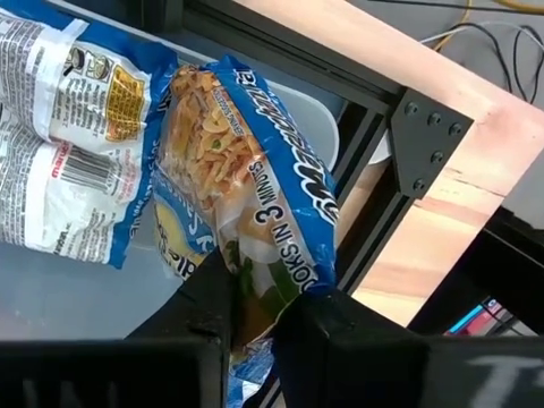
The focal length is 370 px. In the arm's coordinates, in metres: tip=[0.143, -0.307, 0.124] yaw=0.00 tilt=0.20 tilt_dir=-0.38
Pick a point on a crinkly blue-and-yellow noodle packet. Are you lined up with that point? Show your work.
Crinkly blue-and-yellow noodle packet: pixel (245, 193)
Going straight down, the gripper lands at: (200, 145)
Gap right in the picture ≈ -0.005 m, ignoring height (the point only appears right of the landing spot because of the viewpoint)
Gap up in the picture ≈ 0.024 m, ignoring height (the point only appears below the landing spot because of the viewpoint)
Picture right, in the arm's axes = (cos(yaw), sin(yaw)) = (cos(0.00), sin(0.00)) = (1.000, 0.000)
Picture up, in the arm's axes = (-sin(yaw), cos(yaw)) = (0.000, 1.000)
Move = gap right × picture right + gap up × picture up = -0.005 × (1.000, 0.000) + 0.024 × (0.000, 1.000) = (-0.005, 0.024) m
Goal = tip + move = (0.143, -0.307) + (-0.005, 0.024) = (0.138, -0.283) m
Distance to move = √((-0.005)² + 0.024²) = 0.025 m
Lined up (within 0.02 m)? 0.025 ≥ 0.02, so no
